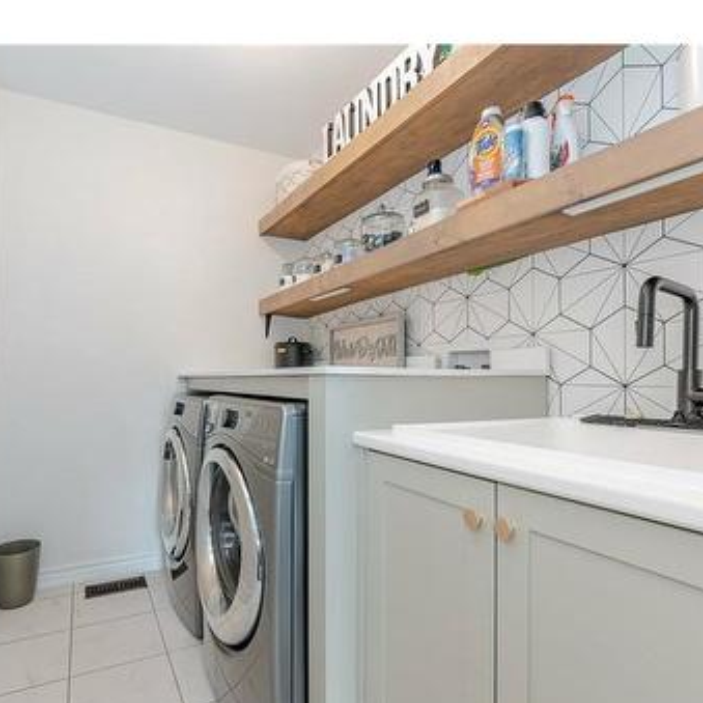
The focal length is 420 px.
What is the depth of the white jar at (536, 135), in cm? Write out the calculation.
Edges: (535, 100), (538, 178)
Real span ≈ 19.0 cm
Apparent span = √((538 - 535)² + (178 - 100)²) = 78 px
Depth = focal length × real span / apparent span = 420 × 19.0 / 78 = 102.3 cm
